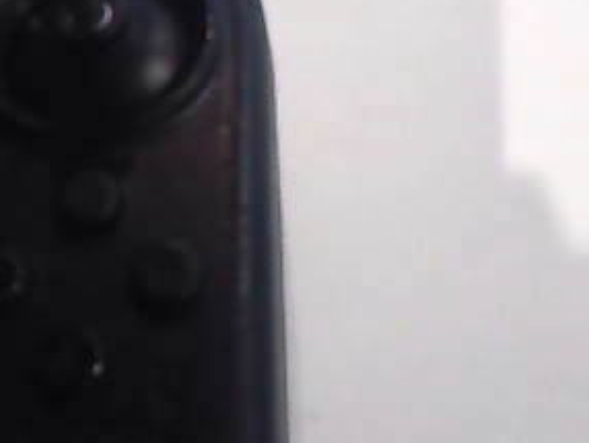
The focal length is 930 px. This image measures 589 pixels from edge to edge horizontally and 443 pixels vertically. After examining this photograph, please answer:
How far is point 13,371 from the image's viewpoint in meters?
0.09

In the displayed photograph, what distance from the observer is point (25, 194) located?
10.2cm

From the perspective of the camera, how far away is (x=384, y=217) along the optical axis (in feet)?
0.47

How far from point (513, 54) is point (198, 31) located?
64 millimetres

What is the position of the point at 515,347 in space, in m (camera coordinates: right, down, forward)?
(0.030, 0.017, 0.137)

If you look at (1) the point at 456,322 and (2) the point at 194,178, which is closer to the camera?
(2) the point at 194,178

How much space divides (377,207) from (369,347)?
21 millimetres

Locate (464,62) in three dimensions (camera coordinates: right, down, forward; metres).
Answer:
(0.027, -0.026, 0.154)

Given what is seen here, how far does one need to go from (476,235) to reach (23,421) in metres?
0.08

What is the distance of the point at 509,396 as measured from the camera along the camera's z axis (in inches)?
5.29

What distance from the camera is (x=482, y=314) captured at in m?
0.14

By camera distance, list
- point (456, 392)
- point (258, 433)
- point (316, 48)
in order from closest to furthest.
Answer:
point (258, 433) → point (456, 392) → point (316, 48)

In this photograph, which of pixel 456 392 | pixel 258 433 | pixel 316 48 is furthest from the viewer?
pixel 316 48

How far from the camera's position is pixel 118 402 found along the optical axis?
3.57 inches

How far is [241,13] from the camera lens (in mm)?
113

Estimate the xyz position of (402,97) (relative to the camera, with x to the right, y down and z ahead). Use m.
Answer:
(0.017, -0.020, 0.152)

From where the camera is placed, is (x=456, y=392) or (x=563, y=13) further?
(x=563, y=13)

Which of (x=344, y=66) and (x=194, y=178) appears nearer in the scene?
(x=194, y=178)

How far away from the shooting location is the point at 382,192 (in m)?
0.15

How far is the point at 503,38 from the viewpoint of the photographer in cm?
15.5

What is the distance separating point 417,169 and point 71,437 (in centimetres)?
7.6

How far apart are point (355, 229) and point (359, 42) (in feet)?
0.11
